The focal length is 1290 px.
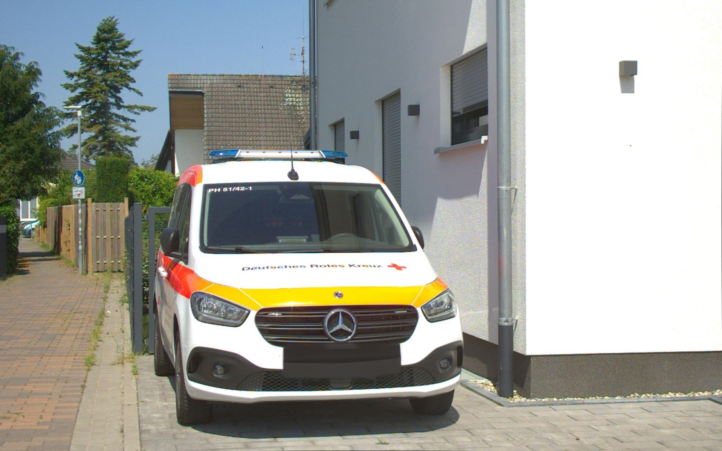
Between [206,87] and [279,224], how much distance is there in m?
49.6

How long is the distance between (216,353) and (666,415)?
10.5ft

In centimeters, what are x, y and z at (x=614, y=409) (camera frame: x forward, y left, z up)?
(897, -178, -130)

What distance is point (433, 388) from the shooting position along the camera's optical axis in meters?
7.73

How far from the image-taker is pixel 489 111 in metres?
11.0

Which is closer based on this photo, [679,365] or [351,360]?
[351,360]

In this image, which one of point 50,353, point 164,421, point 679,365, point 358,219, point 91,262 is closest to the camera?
point 164,421

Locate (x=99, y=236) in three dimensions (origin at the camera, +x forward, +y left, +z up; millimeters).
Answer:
(35107, 7059, -423)

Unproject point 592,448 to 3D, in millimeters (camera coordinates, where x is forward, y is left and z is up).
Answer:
(7510, -1365, -1322)

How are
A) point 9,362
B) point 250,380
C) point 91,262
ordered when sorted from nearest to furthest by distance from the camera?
1. point 250,380
2. point 9,362
3. point 91,262

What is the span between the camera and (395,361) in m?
7.98

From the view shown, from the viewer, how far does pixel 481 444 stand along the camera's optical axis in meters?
7.73

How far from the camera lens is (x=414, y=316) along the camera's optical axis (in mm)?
7724

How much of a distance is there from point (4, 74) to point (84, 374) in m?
34.7

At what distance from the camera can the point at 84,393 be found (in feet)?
33.5

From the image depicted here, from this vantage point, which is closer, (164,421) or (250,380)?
(250,380)

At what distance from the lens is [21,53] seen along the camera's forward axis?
44.5 metres

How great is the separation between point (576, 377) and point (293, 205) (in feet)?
10.2

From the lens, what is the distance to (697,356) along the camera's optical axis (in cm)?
938

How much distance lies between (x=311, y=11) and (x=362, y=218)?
988 centimetres

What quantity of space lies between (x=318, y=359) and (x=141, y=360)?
476cm

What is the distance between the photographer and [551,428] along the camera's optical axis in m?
8.36

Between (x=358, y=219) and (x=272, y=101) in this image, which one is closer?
(x=358, y=219)
